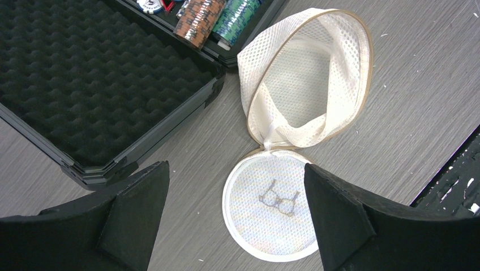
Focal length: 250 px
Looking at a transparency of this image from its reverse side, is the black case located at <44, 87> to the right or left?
right
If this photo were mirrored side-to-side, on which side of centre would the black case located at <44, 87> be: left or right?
right
